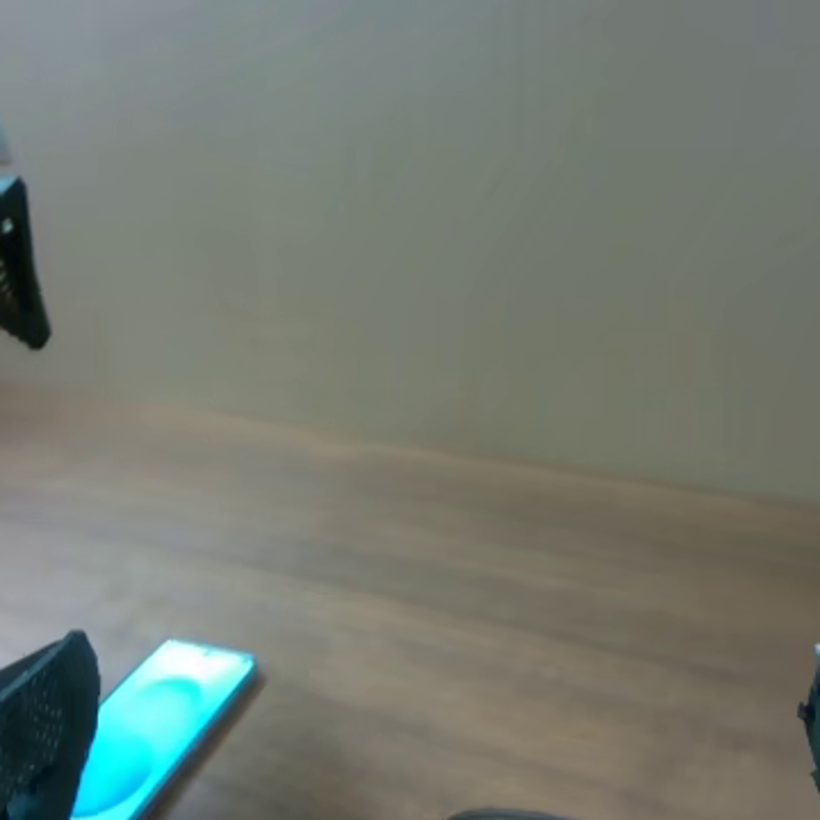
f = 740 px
In the approach direction, what's the distance between the fingertips and the phone?
=> 0.241 metres.
If I want the fingers aimed exactly at the phone, how do I shift them without going forward?
=> Left: 0.154 metres / down: 0.245 metres.
